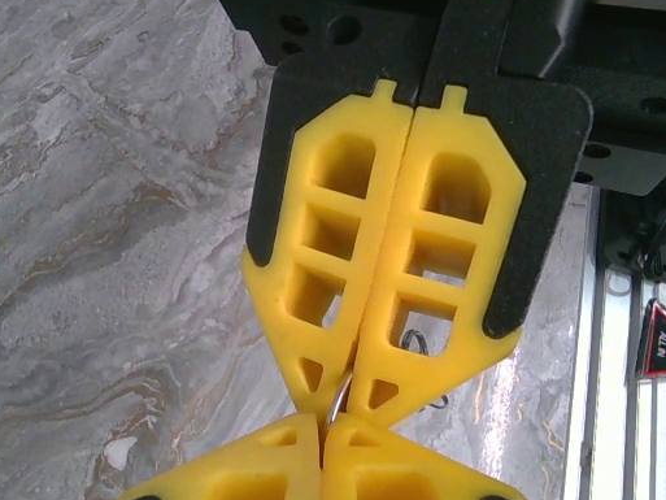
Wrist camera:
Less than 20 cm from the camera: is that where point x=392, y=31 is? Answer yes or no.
yes
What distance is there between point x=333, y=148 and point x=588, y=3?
about 5.2 cm
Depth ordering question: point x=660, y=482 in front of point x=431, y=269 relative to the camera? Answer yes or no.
no
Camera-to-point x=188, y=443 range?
about 33.7 cm
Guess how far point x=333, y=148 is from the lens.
about 9.2 cm
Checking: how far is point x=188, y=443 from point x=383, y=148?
about 30.9 cm
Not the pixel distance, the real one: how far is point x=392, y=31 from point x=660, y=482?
about 39.6 cm
